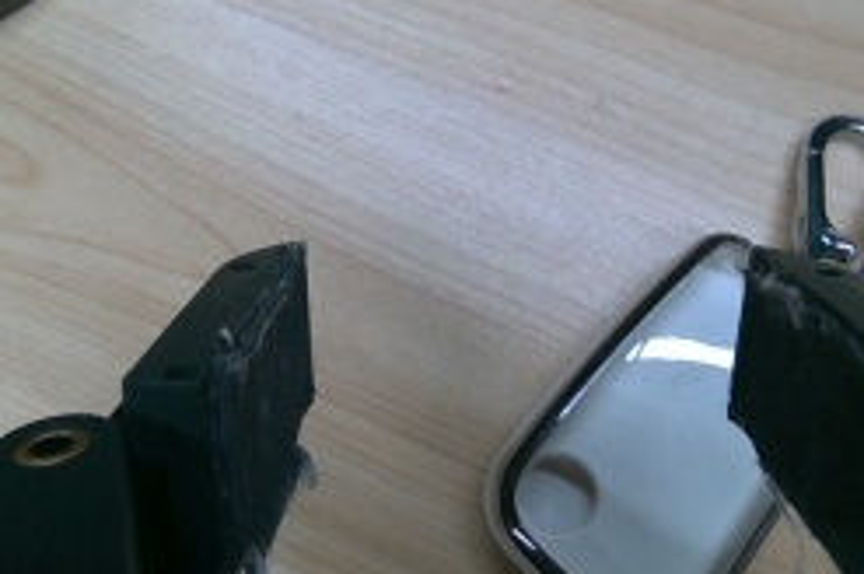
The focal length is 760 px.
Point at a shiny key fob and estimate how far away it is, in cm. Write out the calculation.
Position in the image: (627, 491)
Opposite edges: (586, 362), (769, 525)
Size in the image = √((769 - 586)² + (525 - 362)²) = 245 px
Real size ≈ 4.0 cm
Depth = focal length · real size / size in the image = 760 · 4.0 / 245 = 12.4 cm
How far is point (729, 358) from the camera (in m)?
0.13
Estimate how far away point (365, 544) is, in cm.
13.0
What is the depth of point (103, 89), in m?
0.15
